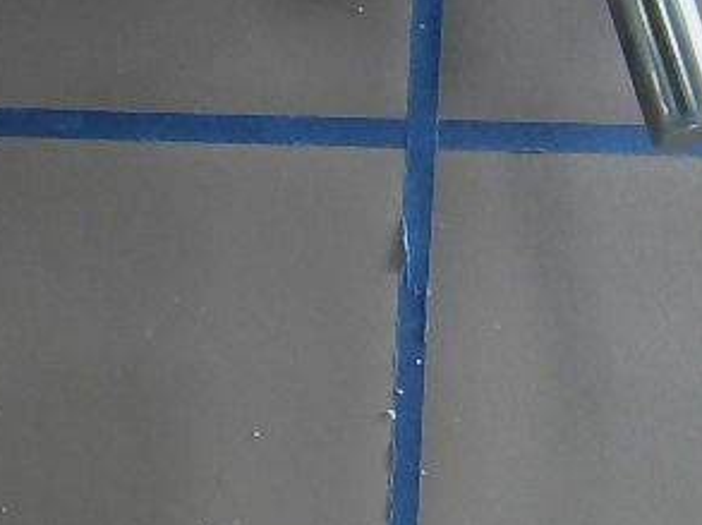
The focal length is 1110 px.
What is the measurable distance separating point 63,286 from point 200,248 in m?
0.05

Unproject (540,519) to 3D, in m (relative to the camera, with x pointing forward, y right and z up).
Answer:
(0.377, 0.064, -0.087)

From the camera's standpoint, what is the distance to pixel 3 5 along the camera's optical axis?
382 mm

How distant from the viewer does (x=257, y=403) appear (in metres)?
0.38

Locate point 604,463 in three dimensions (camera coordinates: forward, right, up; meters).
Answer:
(0.379, 0.085, -0.068)

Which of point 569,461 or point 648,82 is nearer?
point 648,82

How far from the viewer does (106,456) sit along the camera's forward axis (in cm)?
37.2

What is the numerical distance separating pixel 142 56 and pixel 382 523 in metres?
0.18

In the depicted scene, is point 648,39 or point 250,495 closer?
point 648,39

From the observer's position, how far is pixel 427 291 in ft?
1.25

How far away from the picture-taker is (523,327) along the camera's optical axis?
38.1 cm

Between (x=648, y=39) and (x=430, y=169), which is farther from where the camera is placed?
(x=430, y=169)

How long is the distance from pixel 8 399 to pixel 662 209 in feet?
0.76

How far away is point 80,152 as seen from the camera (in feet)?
1.25

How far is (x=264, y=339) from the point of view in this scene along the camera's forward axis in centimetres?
37.7

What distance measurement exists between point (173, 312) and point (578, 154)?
0.15 meters

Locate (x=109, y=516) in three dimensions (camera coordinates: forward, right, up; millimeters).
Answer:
(371, -83, -87)

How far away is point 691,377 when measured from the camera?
38.3 cm

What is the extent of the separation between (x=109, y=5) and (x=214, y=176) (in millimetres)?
69

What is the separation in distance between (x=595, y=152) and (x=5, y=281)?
0.20 m

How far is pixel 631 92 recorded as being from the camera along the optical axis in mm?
389
